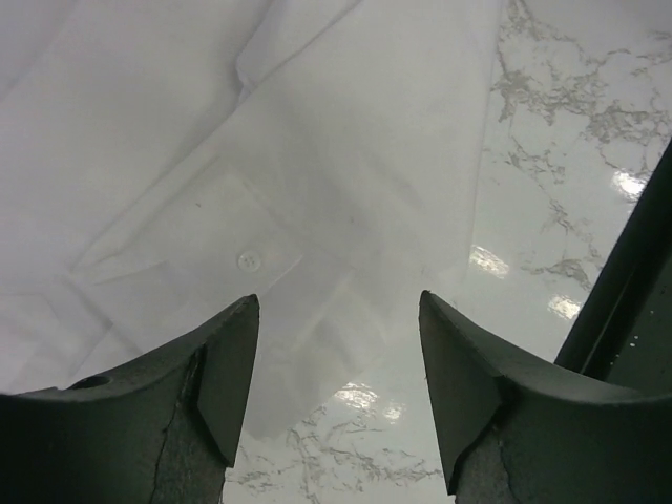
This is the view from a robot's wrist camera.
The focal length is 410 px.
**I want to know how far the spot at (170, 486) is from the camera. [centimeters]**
Approx. 7.5 centimeters

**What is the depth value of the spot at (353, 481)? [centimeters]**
Approx. 25.1 centimeters

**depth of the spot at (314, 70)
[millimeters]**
Approx. 208 millimeters

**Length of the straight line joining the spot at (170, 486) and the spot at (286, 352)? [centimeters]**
Approx. 16.1 centimeters

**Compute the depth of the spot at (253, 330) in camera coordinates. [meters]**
Approx. 0.140 meters

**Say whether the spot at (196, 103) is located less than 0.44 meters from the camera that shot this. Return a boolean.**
True

